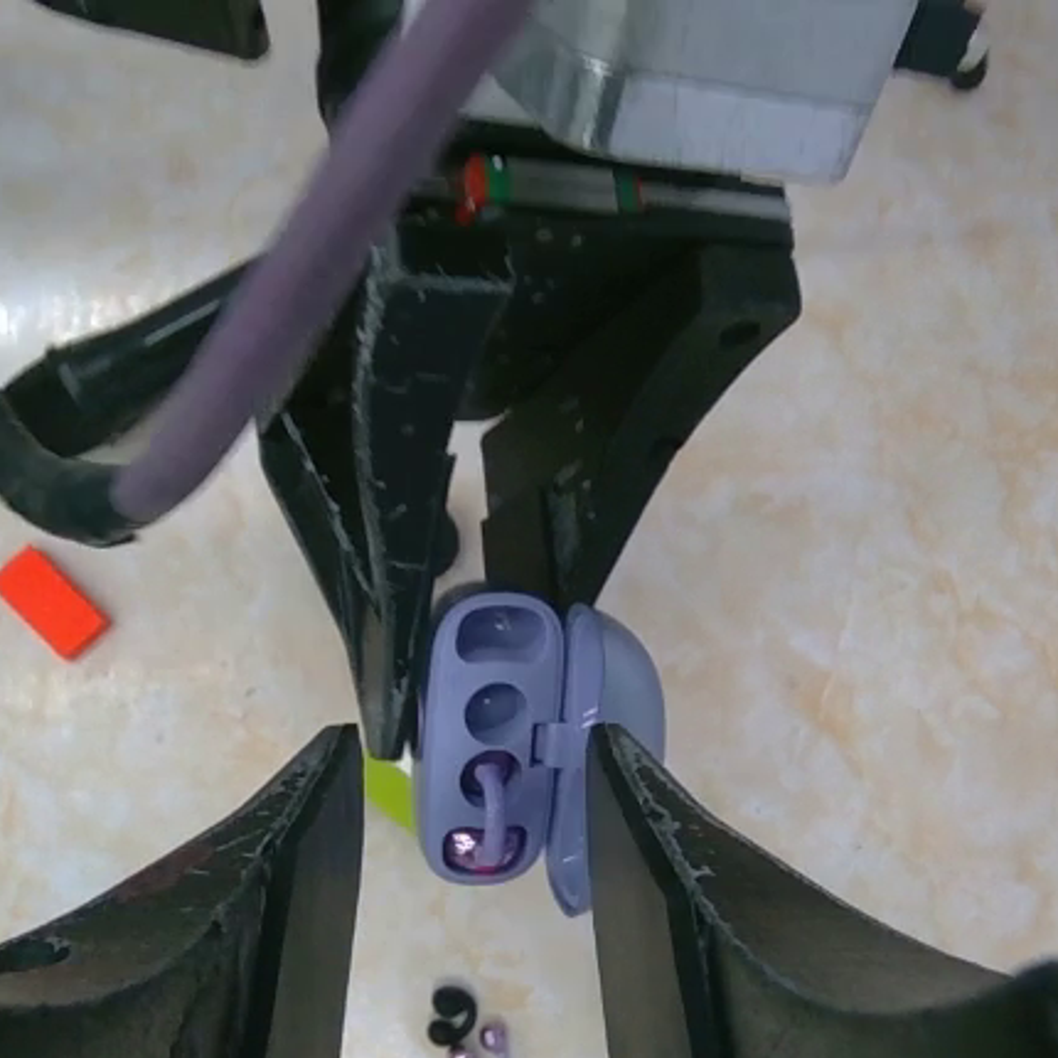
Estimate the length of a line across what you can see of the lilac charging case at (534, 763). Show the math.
Actual size ≈ 5.5 cm
Endpoints: (513, 876), (563, 617)
Size in pixels = sqrt((563 - 513)^2 + (876 - 617)^2) = 264 px
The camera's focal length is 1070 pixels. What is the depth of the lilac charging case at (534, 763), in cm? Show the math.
Distance = focal length * actual size / size in pixels = 1070 * 5.5 / 264 = 22.3 cm
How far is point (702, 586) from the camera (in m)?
0.529
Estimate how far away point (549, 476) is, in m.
0.228
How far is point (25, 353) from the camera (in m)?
0.500
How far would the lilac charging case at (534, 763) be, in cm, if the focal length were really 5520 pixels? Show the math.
Distance = focal length * actual size / size in pixels = 5520 * 5.5 / 264 = 115.0 cm
